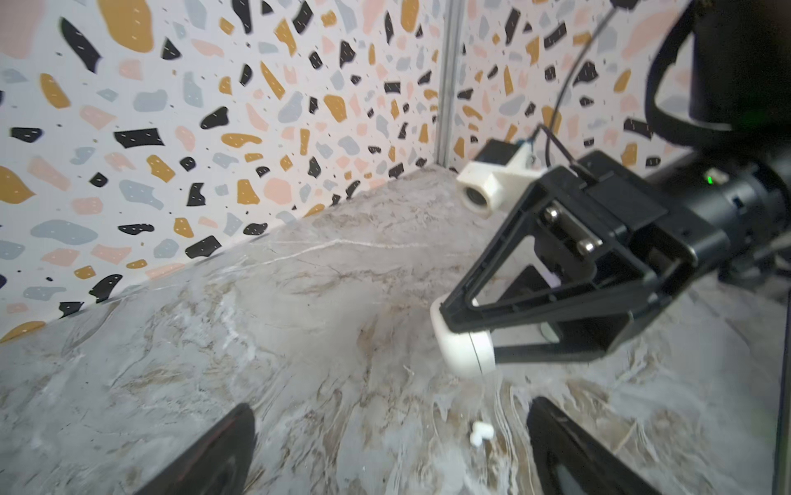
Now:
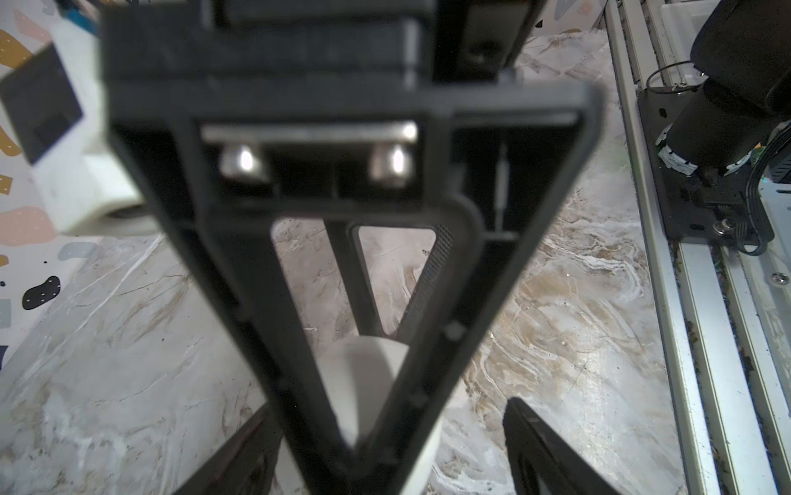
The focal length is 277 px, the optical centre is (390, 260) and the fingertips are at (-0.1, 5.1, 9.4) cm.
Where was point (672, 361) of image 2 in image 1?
out of view
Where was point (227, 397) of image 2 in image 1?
[330, 374]
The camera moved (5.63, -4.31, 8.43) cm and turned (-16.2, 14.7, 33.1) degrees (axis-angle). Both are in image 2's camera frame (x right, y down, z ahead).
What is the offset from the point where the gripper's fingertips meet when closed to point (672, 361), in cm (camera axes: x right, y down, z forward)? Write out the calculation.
In image 1: out of view, so can't triangulate
Depth by eye ≈ 22.0 cm
Right of the camera ≈ 22.5 cm
Down from the camera ≈ 7.4 cm
Offset = (right, down, depth) − fingertips = (22.5, 7.4, 22.0) − (-0.1, 5.1, 9.4) = (22.6, 2.3, 12.6) cm
Between the fingers? no
